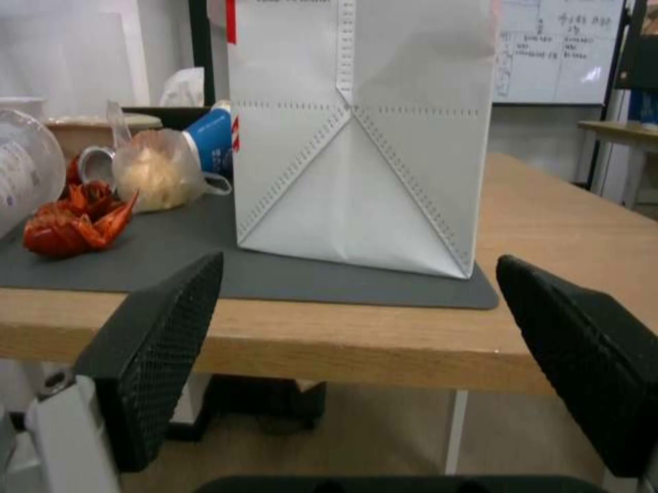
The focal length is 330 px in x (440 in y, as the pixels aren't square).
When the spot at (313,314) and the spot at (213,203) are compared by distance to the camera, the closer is the spot at (313,314).
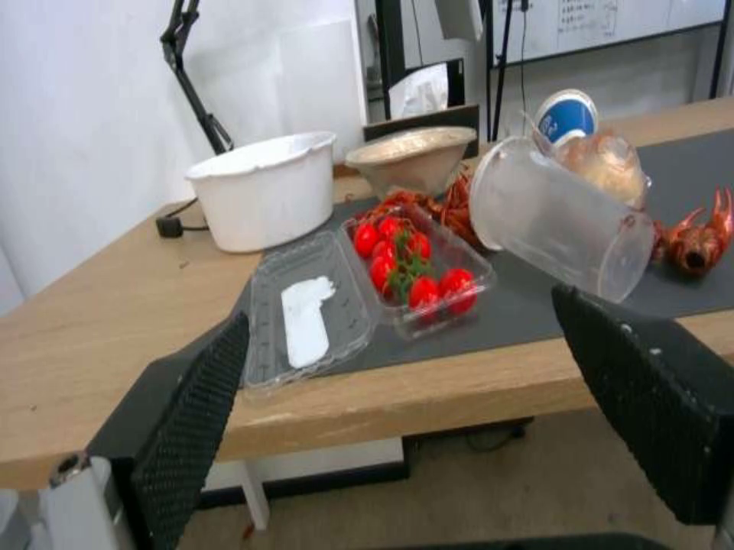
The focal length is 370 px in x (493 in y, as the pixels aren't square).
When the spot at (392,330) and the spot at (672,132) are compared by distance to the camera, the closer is the spot at (392,330).
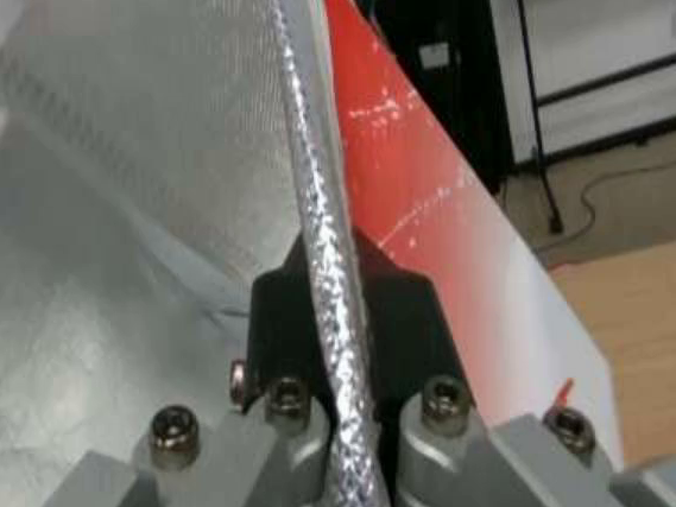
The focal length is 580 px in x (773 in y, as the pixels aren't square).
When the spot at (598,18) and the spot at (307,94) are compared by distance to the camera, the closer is the spot at (307,94).
